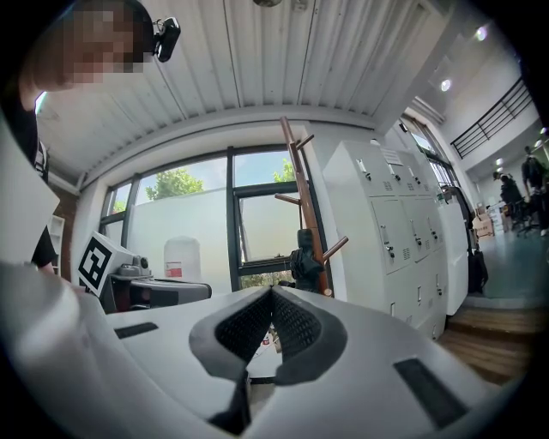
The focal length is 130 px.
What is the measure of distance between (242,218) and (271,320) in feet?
4.400

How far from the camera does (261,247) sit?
1392mm

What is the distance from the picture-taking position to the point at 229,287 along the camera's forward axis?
3.668 feet

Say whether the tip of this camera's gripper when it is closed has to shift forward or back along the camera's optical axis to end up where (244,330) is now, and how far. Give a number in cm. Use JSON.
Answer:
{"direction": "back", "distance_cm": 3.8}

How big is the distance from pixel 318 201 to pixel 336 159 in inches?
20.30

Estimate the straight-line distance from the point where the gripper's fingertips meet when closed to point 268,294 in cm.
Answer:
1.1

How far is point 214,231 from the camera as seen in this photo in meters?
1.260

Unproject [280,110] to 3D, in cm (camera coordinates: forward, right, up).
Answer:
(125.2, 6.4, 129.9)

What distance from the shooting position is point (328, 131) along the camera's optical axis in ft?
4.386

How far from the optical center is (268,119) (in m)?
1.307

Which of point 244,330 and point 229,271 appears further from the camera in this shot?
point 229,271

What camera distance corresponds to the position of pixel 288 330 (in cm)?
7.7

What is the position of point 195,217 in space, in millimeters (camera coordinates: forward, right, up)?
(1298, -874, 36)

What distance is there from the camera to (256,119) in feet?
4.212

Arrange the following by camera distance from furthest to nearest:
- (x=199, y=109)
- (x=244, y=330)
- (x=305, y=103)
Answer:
(x=305, y=103) → (x=199, y=109) → (x=244, y=330)

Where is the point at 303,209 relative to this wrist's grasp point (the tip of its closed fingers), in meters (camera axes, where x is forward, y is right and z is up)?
(0.271, 0.092, 0.085)

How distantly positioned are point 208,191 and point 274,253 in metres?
1.022

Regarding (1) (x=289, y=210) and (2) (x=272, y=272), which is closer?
(2) (x=272, y=272)

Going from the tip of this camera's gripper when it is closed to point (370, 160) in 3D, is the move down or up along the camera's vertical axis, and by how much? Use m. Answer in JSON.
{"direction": "up", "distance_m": 0.458}

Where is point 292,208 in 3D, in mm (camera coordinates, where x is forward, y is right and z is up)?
(1460, 199, 134)

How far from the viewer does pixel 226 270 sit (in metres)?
1.161

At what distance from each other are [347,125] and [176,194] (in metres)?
2.437

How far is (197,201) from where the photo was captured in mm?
1347

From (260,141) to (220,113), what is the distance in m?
0.591

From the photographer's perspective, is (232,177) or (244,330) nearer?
(244,330)

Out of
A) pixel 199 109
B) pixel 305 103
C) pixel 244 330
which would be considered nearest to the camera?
pixel 244 330

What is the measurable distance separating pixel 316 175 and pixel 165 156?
6.375ft
